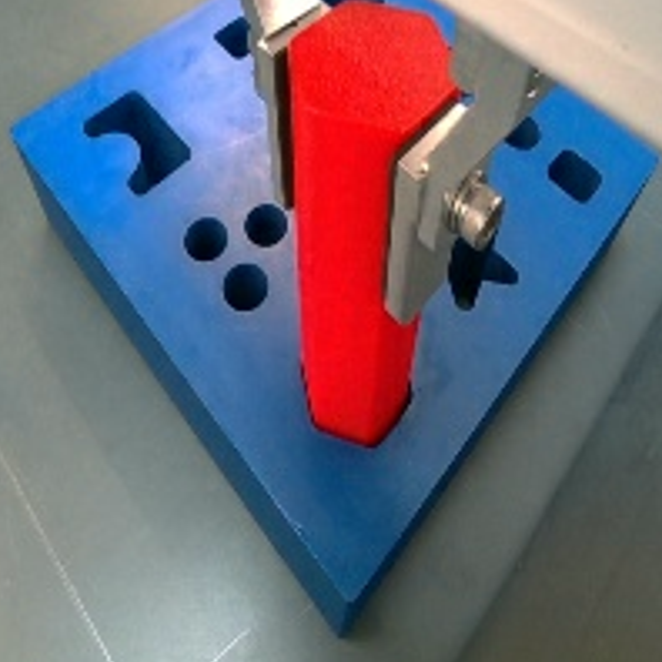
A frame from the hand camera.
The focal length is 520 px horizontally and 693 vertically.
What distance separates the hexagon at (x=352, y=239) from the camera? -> Close to 5.5 inches.
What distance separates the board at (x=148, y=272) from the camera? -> Close to 8.4 inches.
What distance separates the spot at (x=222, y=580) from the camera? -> Close to 8.4 inches.
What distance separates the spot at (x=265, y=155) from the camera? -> Close to 9.5 inches.
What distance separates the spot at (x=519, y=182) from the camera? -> Close to 9.7 inches.
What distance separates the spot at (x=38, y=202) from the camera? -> Close to 11.5 inches.
